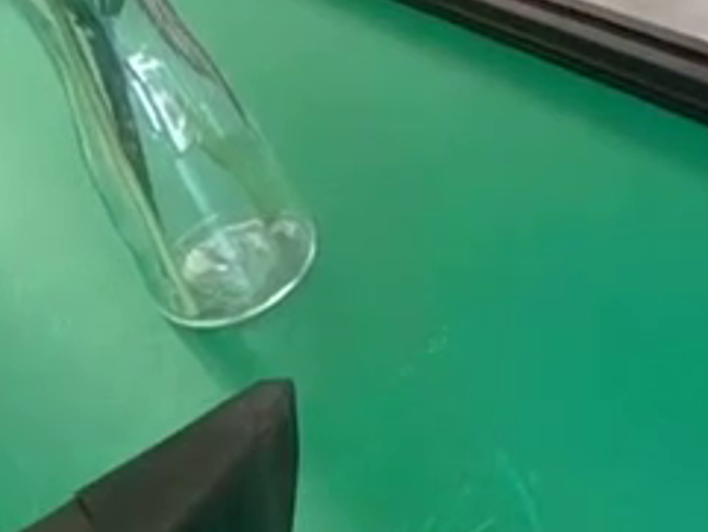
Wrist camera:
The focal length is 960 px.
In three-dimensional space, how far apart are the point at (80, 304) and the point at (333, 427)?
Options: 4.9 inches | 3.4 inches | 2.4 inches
4.9 inches
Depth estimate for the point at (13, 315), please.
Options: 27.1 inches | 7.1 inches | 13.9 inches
13.9 inches
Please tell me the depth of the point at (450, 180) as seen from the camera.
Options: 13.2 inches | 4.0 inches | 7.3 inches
13.2 inches
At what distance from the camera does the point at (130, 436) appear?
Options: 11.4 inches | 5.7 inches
11.4 inches
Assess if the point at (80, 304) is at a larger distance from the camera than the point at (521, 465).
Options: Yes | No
Yes
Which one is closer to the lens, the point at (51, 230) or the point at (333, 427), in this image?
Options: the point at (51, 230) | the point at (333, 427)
the point at (333, 427)
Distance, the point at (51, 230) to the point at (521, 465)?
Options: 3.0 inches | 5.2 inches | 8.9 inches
8.9 inches
